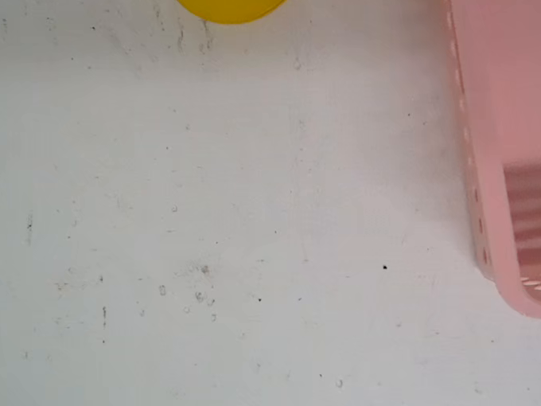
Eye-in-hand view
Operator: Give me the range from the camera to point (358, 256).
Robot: 30.3 centimeters
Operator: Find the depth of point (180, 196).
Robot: 31.8 centimeters
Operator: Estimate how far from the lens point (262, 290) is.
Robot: 30.9 centimeters
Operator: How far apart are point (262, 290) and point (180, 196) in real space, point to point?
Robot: 7.0 centimeters
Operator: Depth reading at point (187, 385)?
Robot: 31.2 centimeters
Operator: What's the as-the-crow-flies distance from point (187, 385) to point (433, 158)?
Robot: 18.6 centimeters
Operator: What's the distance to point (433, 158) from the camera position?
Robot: 30.1 centimeters
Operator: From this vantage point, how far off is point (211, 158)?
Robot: 31.7 centimeters
